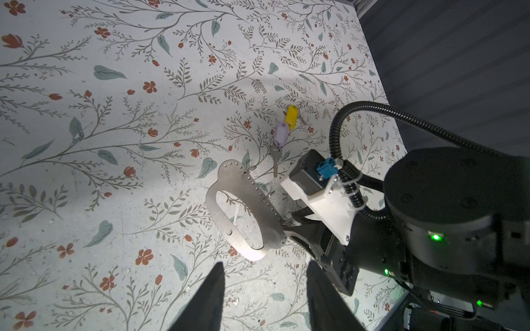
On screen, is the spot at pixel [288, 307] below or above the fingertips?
Below
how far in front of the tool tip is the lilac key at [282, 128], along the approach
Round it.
26 cm
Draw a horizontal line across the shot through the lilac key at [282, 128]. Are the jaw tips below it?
Yes
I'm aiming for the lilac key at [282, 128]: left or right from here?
Right
